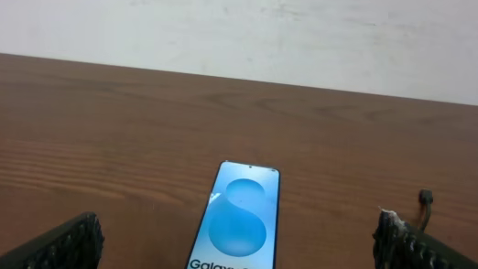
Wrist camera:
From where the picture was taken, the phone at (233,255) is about 258 mm away.
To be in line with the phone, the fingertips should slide 9 mm left.
